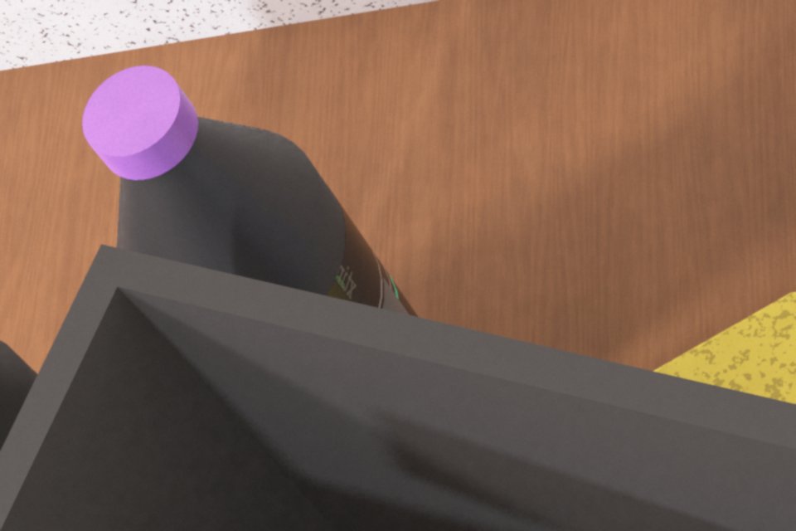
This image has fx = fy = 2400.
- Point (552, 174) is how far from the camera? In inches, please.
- Roughly 34.5 in.
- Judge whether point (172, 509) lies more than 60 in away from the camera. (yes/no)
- No.
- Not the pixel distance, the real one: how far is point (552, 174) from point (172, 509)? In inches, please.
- Roughly 9.9 in.
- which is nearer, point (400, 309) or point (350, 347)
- Point (350, 347).
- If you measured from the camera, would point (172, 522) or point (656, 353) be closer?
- Point (172, 522).
